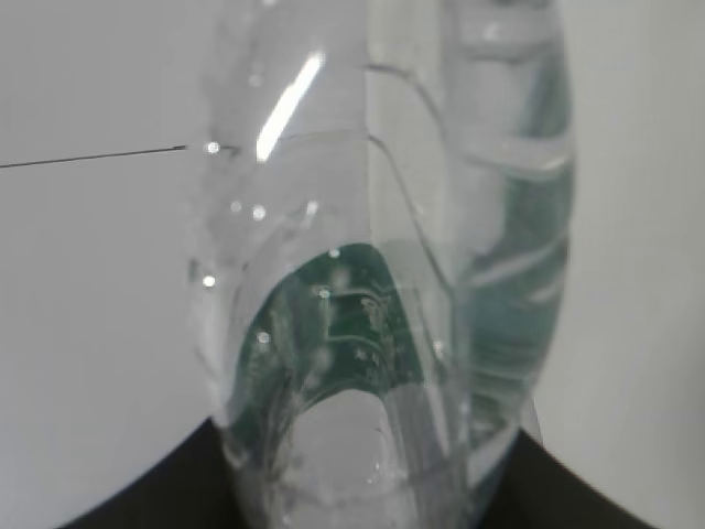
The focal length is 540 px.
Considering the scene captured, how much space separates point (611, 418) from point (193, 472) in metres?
0.258

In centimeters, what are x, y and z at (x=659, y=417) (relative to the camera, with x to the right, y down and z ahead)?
(13.4, 7.5, 24.2)

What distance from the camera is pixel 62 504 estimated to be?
0.283m

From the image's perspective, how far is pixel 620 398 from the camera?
26.9 cm

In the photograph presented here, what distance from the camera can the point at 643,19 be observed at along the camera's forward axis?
261mm

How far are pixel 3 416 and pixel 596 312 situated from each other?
0.319 meters

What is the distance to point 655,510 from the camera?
245mm

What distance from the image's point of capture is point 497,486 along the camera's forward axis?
0.075 m

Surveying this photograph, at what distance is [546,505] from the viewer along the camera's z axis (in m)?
0.070

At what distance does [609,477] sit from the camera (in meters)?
0.281

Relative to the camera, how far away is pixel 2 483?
0.925 ft

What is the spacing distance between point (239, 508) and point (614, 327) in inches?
9.70

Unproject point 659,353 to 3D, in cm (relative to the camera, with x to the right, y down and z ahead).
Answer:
(13.5, 4.7, 24.4)
